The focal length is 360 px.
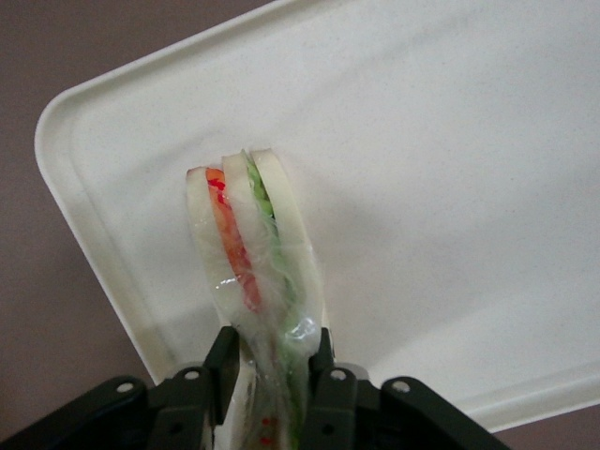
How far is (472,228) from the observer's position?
0.200 meters

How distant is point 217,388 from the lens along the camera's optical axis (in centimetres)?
12.5

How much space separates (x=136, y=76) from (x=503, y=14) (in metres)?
0.182

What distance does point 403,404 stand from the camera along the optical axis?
0.330 ft

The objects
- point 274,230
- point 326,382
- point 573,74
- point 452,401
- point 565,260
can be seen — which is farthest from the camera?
point 452,401

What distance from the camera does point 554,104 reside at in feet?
0.601

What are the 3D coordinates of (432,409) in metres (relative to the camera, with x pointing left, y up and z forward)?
(-0.035, -0.049, 0.098)

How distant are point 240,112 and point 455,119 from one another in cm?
11.0

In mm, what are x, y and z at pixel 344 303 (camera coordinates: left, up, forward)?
(-25, -43, 213)

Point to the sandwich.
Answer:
(251, 253)

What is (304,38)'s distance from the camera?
178mm

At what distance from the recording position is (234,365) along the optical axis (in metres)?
0.148

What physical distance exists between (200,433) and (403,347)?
0.526ft

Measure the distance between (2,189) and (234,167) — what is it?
140mm

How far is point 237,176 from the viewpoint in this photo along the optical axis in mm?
167

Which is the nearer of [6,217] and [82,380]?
[6,217]

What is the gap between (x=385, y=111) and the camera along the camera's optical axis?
18.5 centimetres

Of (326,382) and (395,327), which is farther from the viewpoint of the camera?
(395,327)
